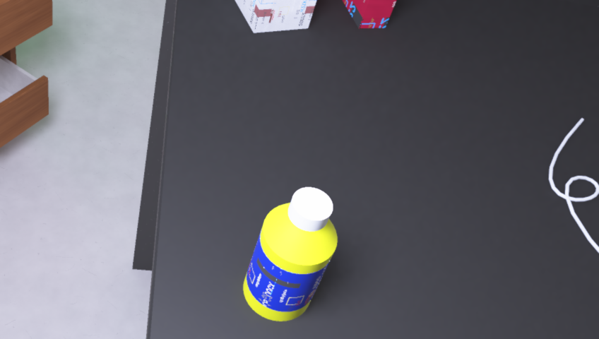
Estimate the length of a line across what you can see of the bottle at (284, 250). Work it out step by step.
True span ≈ 5.5 cm
Opposite edges: (257, 241), (327, 266)
Span in pixels = sqrt((327 - 257)^2 + (266 - 241)^2) = 74 px
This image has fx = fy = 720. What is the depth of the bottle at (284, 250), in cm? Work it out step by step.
Depth = focal length * true span / span in pixels = 720 * 5.5 / 74 = 53.5 cm
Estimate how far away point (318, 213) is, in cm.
50.8
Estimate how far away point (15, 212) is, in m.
1.546
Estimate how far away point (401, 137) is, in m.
0.761
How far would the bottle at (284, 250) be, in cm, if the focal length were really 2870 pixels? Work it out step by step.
Depth = focal length * true span / span in pixels = 2870 * 5.5 / 74 = 213.3 cm
